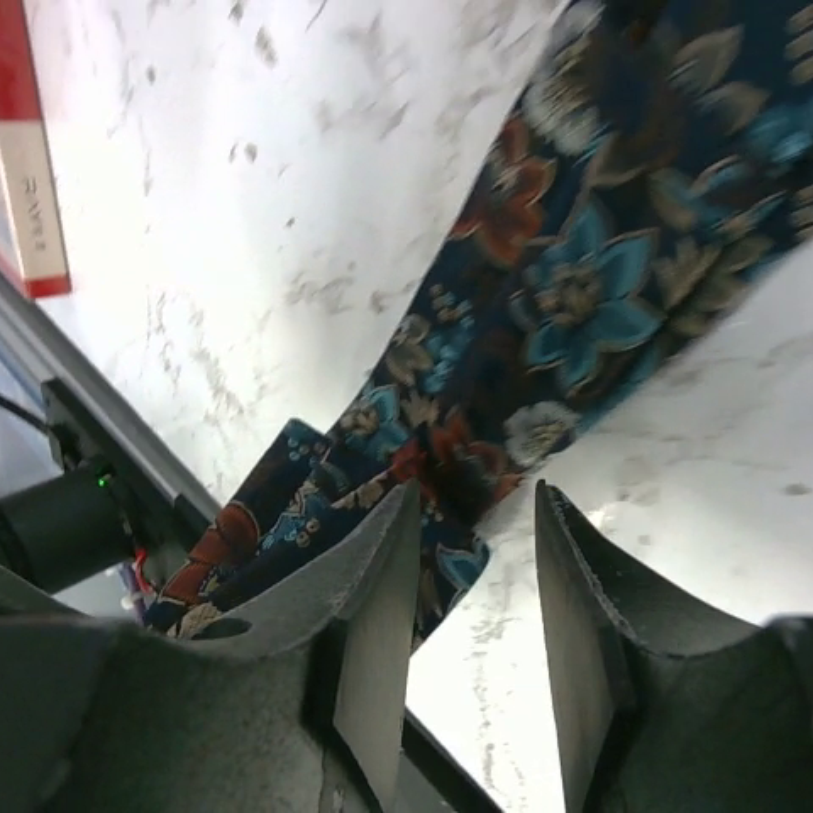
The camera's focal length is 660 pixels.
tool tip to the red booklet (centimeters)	31.8
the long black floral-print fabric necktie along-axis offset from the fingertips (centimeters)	2.7
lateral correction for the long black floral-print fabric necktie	right
